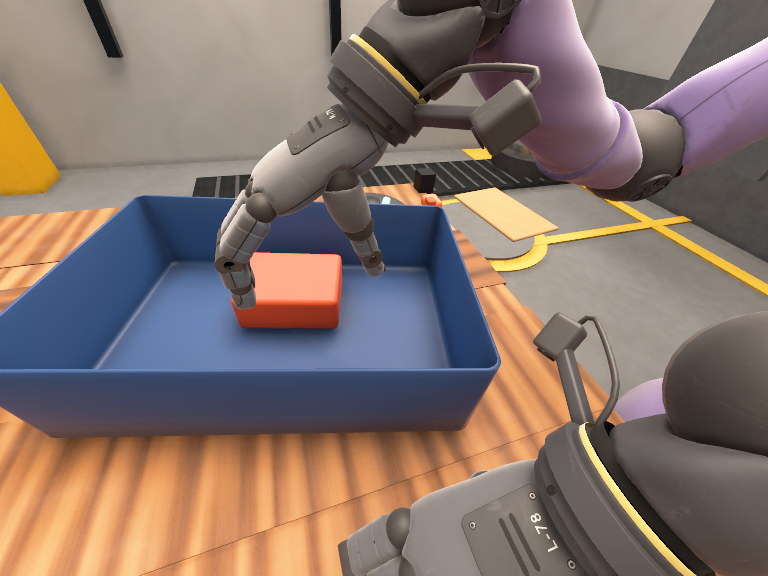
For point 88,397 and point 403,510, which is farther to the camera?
point 88,397

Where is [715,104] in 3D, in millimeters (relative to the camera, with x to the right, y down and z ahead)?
(298, -165, 280)

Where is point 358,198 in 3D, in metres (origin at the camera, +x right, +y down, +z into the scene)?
(-0.016, -0.056, 0.195)

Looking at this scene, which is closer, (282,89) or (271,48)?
(271,48)

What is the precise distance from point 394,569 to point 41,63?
88.48 inches

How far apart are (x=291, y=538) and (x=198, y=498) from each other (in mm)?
98

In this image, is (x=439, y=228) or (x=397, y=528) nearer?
(x=397, y=528)

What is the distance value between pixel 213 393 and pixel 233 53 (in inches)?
74.21

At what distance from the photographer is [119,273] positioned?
0.42m

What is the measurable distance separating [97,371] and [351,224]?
0.24 m

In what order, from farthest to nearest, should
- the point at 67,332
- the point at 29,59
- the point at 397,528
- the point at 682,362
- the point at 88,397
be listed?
the point at 29,59
the point at 67,332
the point at 88,397
the point at 397,528
the point at 682,362

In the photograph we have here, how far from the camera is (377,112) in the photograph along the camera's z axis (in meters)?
0.17

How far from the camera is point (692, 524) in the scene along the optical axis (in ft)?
0.32

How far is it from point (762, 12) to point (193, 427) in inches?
62.35

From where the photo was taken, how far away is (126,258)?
43.4cm

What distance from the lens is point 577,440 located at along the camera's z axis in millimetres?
132

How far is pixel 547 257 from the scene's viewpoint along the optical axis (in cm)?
133.3

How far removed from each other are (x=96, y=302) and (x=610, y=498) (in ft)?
1.71

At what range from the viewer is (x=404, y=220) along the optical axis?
1.654ft

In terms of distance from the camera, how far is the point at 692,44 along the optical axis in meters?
0.98

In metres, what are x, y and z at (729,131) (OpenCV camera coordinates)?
(0.309, -0.140, 0.278)

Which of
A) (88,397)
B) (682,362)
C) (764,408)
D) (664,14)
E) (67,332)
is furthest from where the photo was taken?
(664,14)

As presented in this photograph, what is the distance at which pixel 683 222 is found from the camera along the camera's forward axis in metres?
1.63
